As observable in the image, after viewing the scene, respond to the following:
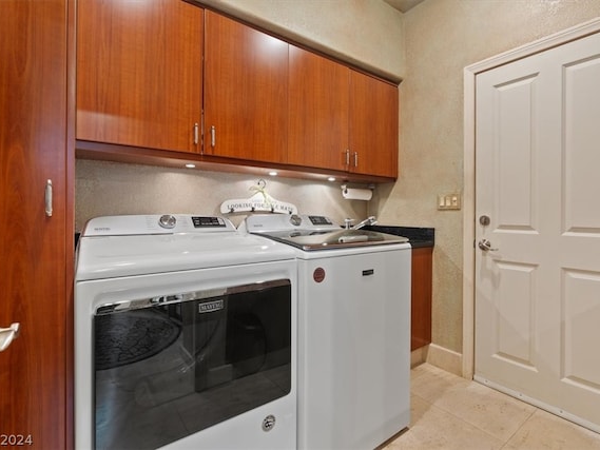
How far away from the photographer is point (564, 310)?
5.45 ft

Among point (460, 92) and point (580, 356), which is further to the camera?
point (460, 92)

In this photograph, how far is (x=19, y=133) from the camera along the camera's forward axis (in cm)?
72

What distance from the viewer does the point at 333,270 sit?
1285 mm

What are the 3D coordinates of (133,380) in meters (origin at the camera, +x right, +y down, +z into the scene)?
(-0.49, 0.46, 0.92)

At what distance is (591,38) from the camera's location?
1.55 metres

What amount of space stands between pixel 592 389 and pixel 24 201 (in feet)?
8.17

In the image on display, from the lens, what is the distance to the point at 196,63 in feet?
4.90

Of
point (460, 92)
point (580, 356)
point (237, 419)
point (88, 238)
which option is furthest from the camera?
point (460, 92)

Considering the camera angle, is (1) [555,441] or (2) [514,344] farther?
(2) [514,344]

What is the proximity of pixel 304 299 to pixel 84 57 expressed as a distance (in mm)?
1303

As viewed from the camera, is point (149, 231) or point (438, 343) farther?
point (438, 343)

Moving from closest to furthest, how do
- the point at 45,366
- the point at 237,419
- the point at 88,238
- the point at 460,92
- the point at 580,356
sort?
the point at 45,366 < the point at 237,419 < the point at 88,238 < the point at 580,356 < the point at 460,92

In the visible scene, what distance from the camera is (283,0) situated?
5.69 ft

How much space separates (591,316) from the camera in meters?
1.57

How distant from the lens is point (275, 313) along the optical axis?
1.19 metres

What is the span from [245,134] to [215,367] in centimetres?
114

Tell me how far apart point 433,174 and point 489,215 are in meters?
0.48

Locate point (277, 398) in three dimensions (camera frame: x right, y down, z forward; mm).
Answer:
(-85, 674, 1195)

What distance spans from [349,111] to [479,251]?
1.27m

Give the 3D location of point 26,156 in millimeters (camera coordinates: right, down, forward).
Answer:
(-642, -161, 736)

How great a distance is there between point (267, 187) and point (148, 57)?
99cm

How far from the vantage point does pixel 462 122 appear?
2051mm
